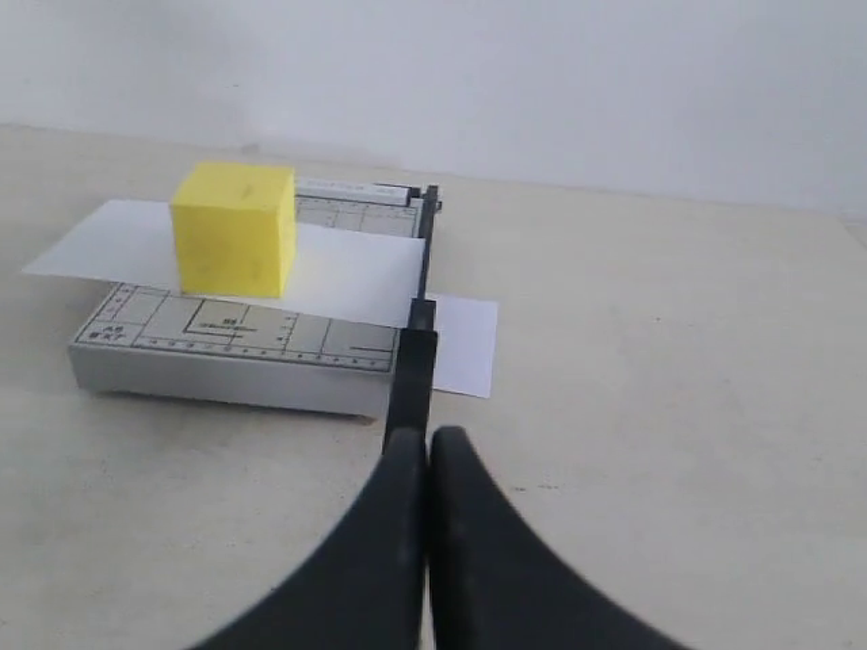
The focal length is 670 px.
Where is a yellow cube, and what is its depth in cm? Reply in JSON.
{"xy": [233, 209], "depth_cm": 37.6}
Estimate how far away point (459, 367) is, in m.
0.43
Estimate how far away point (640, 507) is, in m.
0.35
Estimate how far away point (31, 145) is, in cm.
65.9
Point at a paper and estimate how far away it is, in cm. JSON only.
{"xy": [354, 276], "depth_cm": 43.9}
